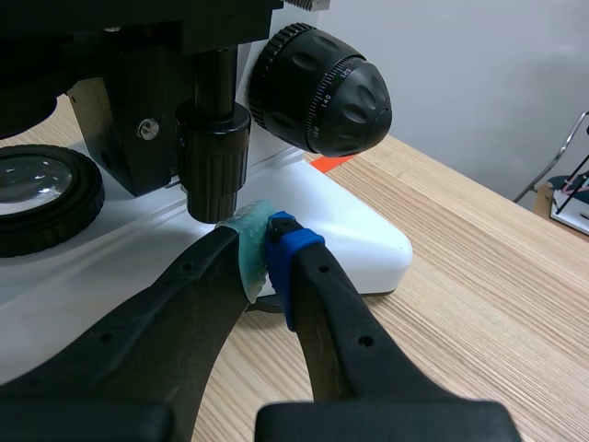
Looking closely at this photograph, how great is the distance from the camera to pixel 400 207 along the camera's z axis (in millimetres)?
329

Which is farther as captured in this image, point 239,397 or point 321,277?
point 239,397

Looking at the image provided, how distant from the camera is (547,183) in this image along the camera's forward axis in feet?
3.112

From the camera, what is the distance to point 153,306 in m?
0.075

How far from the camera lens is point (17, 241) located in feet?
0.464

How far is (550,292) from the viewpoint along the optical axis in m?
0.281

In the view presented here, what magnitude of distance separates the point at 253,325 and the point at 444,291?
143mm

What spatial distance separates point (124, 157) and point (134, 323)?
4.47 inches

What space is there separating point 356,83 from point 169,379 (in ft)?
0.442

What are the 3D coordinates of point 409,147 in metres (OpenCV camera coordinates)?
(0.126, -0.082, 0.415)

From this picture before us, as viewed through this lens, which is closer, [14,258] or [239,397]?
[14,258]

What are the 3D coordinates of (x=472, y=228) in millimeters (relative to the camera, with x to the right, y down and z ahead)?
(155, 9, 324)

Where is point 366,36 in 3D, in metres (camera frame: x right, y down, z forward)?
(0.203, -0.561, 1.097)

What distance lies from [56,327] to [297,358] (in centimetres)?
11.9

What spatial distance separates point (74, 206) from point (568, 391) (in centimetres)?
29.6

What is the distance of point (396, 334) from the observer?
0.227m

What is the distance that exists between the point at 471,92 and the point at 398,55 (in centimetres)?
24.3

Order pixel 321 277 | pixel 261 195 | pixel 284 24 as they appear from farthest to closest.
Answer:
pixel 261 195, pixel 284 24, pixel 321 277

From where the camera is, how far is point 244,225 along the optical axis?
0.384ft

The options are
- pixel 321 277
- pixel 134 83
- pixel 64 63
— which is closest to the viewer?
pixel 321 277

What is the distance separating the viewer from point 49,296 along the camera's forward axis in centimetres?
14.5

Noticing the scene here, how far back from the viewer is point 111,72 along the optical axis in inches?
5.11

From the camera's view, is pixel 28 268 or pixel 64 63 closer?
pixel 64 63
